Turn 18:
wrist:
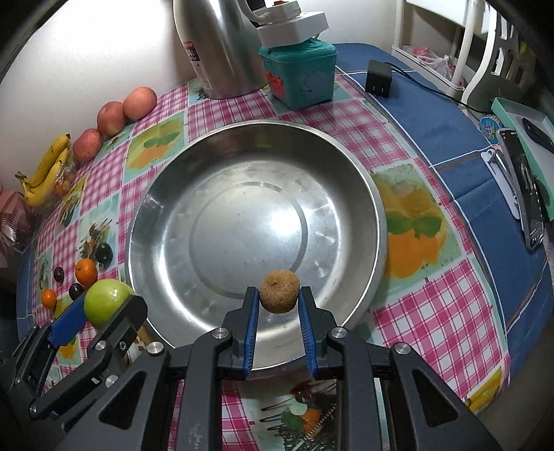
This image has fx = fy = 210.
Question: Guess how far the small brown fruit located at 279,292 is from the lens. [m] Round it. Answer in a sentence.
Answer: The depth of the small brown fruit located at 279,292 is 0.12 m.

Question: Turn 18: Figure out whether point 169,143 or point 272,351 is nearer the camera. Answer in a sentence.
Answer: Looking at point 272,351 and point 169,143, what sits nearer the lens is point 272,351.

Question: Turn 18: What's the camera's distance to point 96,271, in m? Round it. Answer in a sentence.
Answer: Point 96,271 is at a depth of 0.21 m.

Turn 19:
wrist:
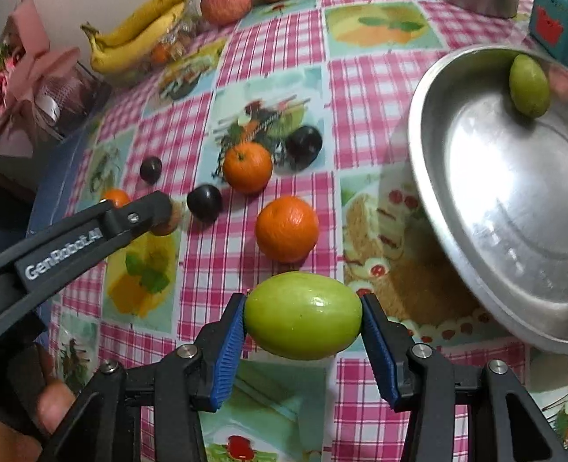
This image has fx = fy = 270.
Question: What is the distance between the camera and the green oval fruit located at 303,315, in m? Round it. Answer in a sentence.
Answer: The green oval fruit located at 303,315 is at a depth of 0.10 m.

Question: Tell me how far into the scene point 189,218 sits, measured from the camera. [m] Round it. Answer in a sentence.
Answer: Point 189,218 has a depth from the camera of 0.22 m.

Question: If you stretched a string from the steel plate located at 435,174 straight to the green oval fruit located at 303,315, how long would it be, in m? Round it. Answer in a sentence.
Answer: The direct distance between the steel plate located at 435,174 and the green oval fruit located at 303,315 works out to 0.11 m.

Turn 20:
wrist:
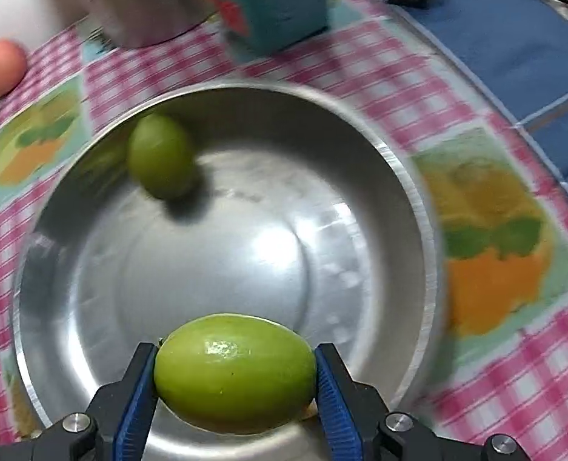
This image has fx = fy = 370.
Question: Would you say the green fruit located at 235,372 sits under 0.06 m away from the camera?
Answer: no

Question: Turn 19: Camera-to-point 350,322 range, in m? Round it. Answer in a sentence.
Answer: The camera is separated from point 350,322 by 0.10 m.

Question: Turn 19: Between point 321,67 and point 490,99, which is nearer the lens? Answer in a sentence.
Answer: Of point 490,99 and point 321,67, nearest the camera position is point 490,99.

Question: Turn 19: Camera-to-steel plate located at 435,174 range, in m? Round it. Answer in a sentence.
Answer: The steel plate located at 435,174 lies at roughly 0.14 m from the camera.

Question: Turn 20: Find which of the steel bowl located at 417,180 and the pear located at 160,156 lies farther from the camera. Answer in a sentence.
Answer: Of the steel bowl located at 417,180 and the pear located at 160,156, the one with the larger depth is the pear.

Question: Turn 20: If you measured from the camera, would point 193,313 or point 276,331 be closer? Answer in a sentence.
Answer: Between point 193,313 and point 276,331, the one closer to the camera is point 276,331.

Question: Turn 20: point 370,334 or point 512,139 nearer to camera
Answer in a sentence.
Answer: Of point 370,334 and point 512,139, nearest the camera position is point 370,334.

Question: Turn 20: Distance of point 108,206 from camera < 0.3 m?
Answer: yes

